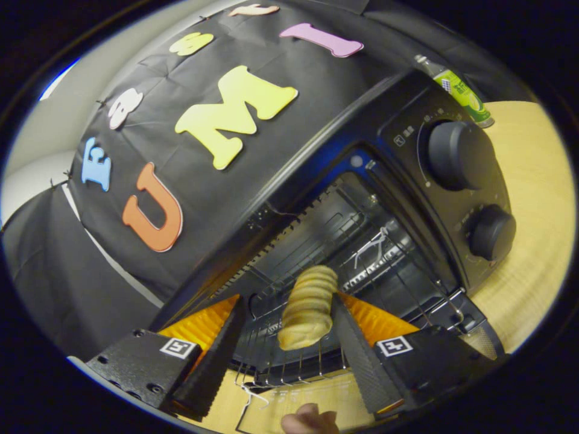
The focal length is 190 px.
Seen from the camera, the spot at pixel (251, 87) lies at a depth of 46.8 cm.
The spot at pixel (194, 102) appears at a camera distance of 50.3 cm.
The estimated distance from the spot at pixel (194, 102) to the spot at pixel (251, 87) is 21.7 cm.
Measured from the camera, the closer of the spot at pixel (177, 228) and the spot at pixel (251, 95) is the spot at pixel (251, 95).
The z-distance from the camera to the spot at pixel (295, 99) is 45.8 cm.
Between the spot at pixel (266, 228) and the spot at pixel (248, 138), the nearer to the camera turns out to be the spot at pixel (266, 228).
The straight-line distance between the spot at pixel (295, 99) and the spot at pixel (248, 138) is 19.2 cm.
